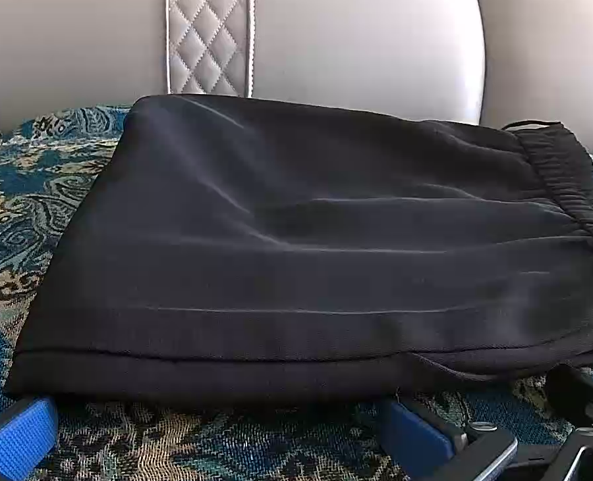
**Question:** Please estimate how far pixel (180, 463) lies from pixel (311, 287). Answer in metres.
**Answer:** ~0.075 metres

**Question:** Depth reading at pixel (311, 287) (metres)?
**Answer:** ~0.174 metres

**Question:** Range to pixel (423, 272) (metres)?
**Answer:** ~0.190 metres

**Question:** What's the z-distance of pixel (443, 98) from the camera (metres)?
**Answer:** ~0.548 metres

